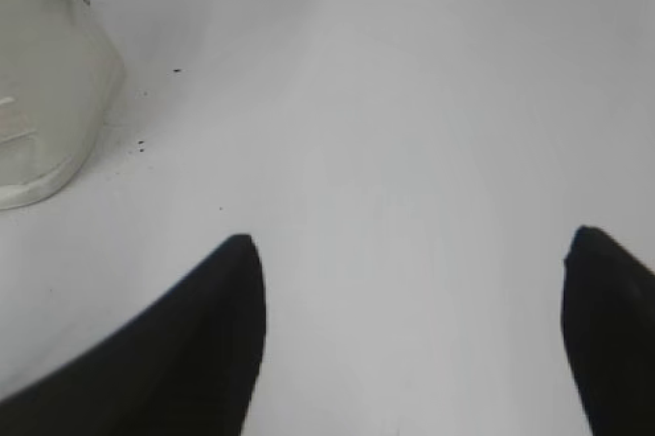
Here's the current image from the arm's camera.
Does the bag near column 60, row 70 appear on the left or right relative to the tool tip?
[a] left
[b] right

[a] left

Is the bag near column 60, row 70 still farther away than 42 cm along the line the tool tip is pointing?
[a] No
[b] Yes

[a] No

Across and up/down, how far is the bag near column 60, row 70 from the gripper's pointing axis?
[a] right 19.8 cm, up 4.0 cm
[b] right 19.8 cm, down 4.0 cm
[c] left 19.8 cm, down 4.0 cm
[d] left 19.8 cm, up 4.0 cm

[c] left 19.8 cm, down 4.0 cm

